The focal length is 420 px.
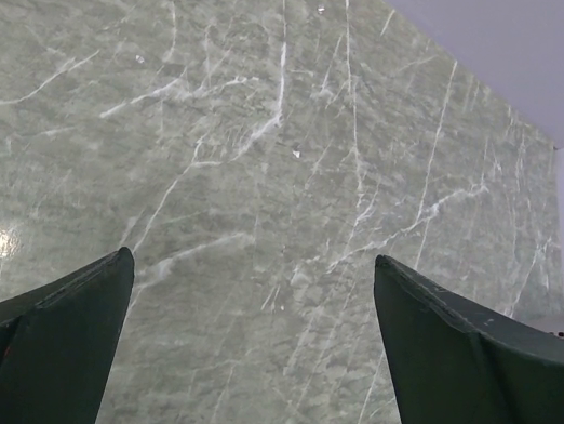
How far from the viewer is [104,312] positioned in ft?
0.404

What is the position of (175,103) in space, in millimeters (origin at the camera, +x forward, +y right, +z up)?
(372, -95, 96)

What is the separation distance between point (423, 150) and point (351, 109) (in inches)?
5.27

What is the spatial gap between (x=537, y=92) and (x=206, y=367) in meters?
0.709

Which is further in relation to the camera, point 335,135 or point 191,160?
point 335,135

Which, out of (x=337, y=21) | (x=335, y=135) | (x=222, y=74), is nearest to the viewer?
(x=222, y=74)

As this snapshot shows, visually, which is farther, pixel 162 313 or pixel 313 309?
pixel 313 309

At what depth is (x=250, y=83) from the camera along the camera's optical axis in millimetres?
426

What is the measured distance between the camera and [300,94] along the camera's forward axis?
46.4cm

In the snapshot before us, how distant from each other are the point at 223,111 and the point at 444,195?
0.343 metres

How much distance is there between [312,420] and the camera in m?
0.393

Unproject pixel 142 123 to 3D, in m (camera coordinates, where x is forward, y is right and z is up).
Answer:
(0.350, -0.117, 0.074)

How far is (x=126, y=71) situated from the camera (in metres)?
0.351

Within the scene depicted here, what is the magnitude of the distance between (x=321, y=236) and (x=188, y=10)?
0.844 ft

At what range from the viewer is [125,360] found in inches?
12.10

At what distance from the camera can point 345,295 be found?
446mm

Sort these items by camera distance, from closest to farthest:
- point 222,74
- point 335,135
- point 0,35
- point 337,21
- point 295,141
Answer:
point 0,35 < point 222,74 < point 295,141 < point 335,135 < point 337,21

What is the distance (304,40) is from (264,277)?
0.275 meters

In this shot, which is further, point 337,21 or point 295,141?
point 337,21

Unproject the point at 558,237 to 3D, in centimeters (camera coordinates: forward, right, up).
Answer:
(77.6, 50.0, -4.6)

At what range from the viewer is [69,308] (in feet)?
0.334

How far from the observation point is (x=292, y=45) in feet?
1.543

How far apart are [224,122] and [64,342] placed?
32.0 cm
